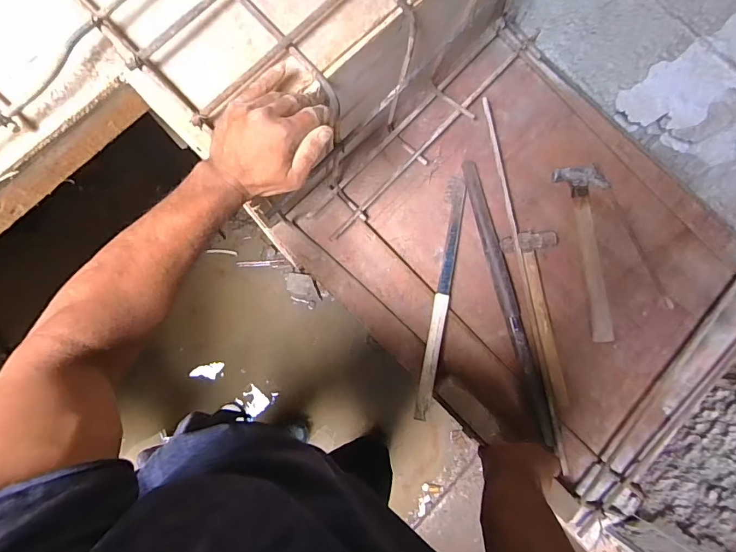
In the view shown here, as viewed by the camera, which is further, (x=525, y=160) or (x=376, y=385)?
(x=376, y=385)

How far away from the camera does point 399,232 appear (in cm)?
76.6

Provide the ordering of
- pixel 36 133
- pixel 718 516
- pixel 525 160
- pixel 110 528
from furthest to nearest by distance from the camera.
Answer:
pixel 525 160 > pixel 718 516 > pixel 36 133 > pixel 110 528

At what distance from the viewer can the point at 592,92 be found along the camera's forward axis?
2.688ft

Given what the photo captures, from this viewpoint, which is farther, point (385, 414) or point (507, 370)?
point (385, 414)

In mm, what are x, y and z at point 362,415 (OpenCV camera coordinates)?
(-18, 449, 1374)

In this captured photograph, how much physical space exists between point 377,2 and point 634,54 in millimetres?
461

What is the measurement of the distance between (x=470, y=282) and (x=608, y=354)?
0.269 metres

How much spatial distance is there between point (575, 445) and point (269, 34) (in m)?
0.766

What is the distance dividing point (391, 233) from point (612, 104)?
492 mm

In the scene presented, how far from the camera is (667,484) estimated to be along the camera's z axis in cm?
68.4

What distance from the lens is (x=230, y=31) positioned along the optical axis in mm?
519

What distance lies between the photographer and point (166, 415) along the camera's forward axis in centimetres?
134.0

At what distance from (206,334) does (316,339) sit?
14.26 inches

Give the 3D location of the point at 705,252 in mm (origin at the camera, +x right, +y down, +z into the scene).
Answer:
(612, -42, 775)

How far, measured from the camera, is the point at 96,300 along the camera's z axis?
1.156 feet

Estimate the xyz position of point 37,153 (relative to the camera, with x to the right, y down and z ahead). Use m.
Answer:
(-0.389, -0.144, 0.500)

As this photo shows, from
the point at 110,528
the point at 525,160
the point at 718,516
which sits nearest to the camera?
the point at 110,528

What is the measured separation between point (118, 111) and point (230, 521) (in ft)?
1.687

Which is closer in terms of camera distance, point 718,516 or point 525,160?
point 718,516

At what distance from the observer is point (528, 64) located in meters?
0.808

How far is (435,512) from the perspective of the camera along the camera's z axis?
130.6cm

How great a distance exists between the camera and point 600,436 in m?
0.733
